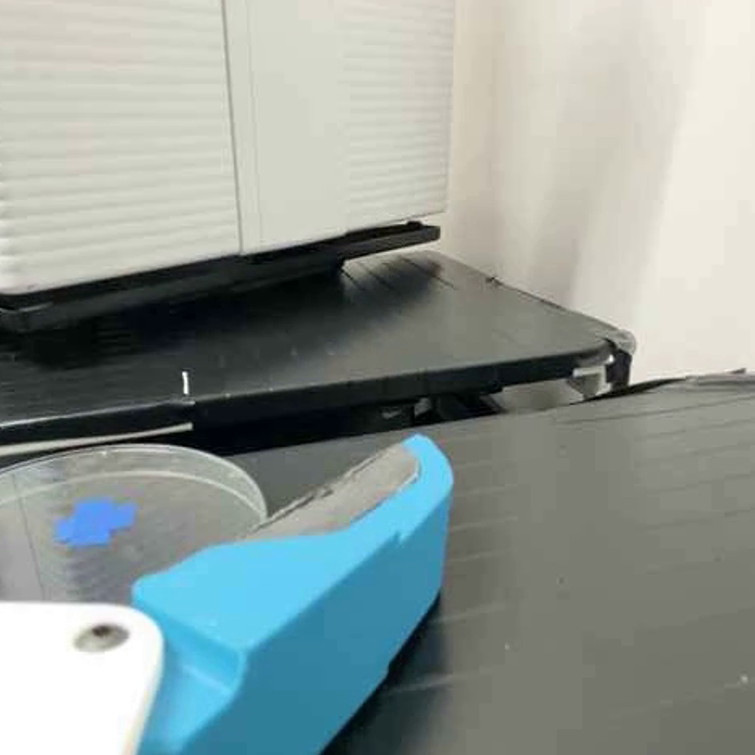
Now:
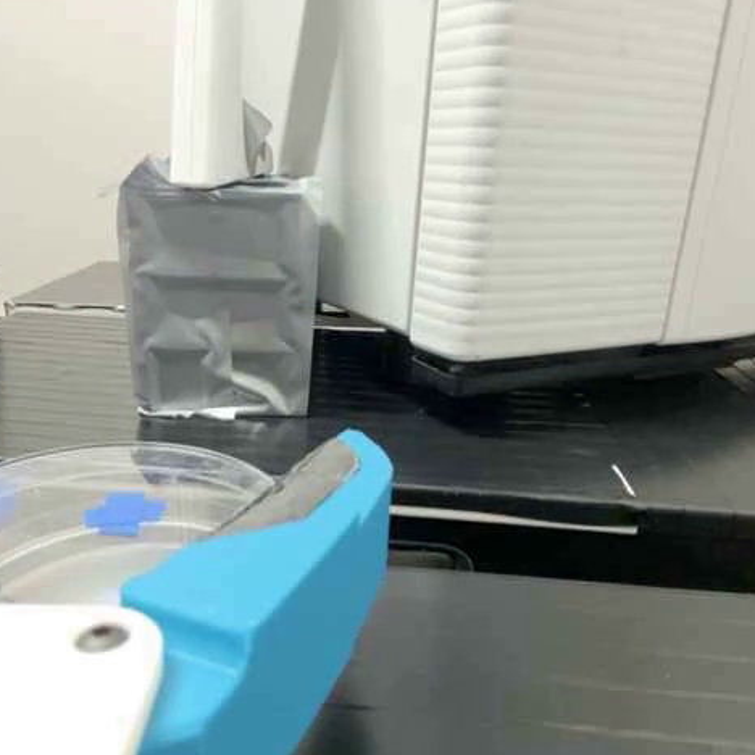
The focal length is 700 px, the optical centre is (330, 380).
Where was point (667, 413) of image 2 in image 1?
[260, 319]
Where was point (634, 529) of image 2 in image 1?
[190, 425]
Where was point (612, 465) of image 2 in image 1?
[182, 372]
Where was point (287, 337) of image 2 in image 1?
out of view
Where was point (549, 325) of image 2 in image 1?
[108, 246]
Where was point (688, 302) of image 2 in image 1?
[257, 213]
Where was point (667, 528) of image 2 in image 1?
[219, 417]
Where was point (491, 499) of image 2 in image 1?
[44, 426]
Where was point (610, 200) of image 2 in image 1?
[140, 115]
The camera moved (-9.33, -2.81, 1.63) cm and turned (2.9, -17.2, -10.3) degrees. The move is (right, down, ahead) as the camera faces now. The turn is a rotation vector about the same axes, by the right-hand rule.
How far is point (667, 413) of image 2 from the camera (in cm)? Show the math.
Same point in image 1: (260, 319)
Lens distortion: small
Corrected for the turn = (260, 319) rotated by (-2.9, 17.2, 10.3) degrees = (480, 361)
Shift in x = 480 - 667 = -187 px
Pixels from centre = 480 - 330 = 150 px
Depth = (focal length × move right - pixels from centre × move ahead) / shift = (700 × (-9.33) - 150 × 1.63) / (-187) = (-6531 - 244.5) / (-187) = -6775.5 / (-187) = 36.2 cm
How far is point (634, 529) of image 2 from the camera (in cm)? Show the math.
Same point in image 1: (190, 425)
Lens distortion: small
Corrected for the turn = (190, 425) rotated by (-2.9, 17.2, 10.3) degrees = (392, 453)
Shift in x = 392 - 634 = -242 px
Pixels from centre = 392 - 330 = 62 px
Depth = (focal length × move right - pixels from centre × move ahead) / shift = (700 × (-9.33) - 62 × 1.63) / (-242) = (-6531 - 101.06) / (-242) = -6632.06 / (-242) = 27.4 cm
